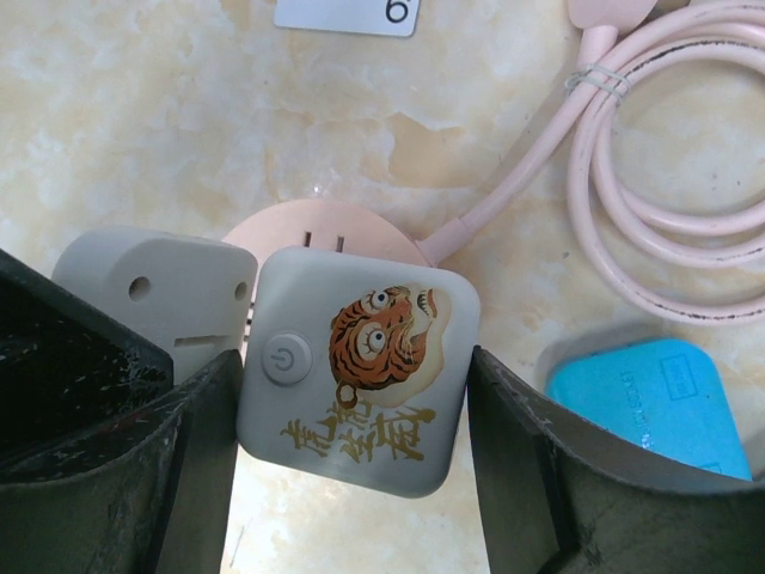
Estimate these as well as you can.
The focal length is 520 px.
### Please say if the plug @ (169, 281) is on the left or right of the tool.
left

